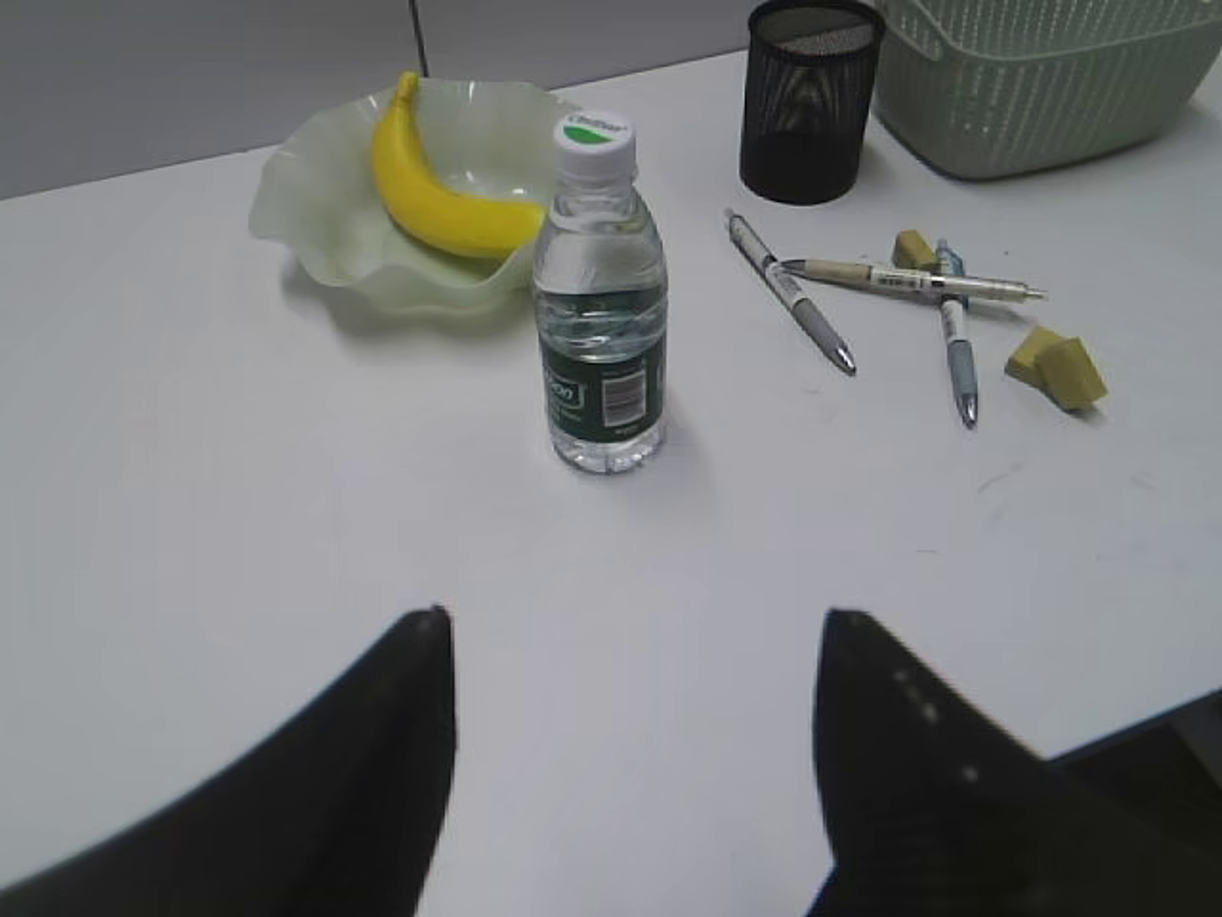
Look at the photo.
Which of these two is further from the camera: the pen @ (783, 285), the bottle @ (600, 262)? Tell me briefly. Probably the pen.
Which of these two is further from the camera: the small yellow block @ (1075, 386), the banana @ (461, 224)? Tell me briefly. Probably the banana.
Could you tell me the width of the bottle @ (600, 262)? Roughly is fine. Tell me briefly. My estimate is 6 cm.
